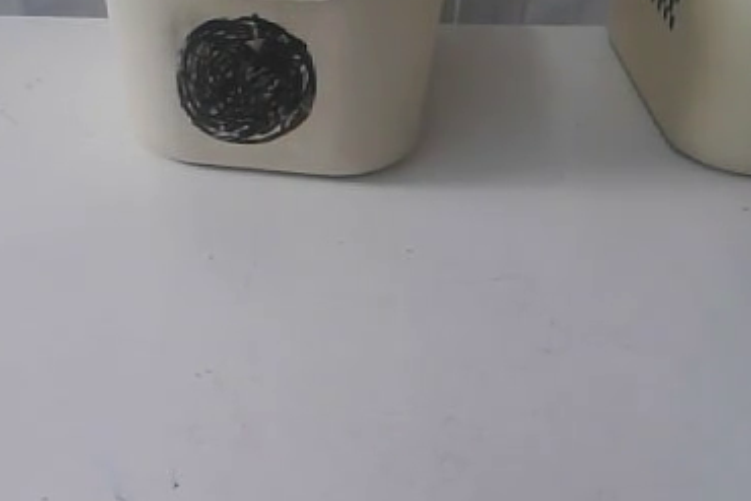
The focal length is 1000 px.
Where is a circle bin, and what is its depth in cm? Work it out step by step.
Position in the image: (277, 51)
Edge pixels: (122, 54), (431, 54)
Size in pixels = 431 - 122 = 309 px
True size ≈ 14.7 cm
Depth = focal length · true size / size in pixels = 1000 · 14.7 / 309 = 47.6 cm
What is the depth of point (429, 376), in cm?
38.6
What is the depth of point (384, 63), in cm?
46.3
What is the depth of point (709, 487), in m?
0.34
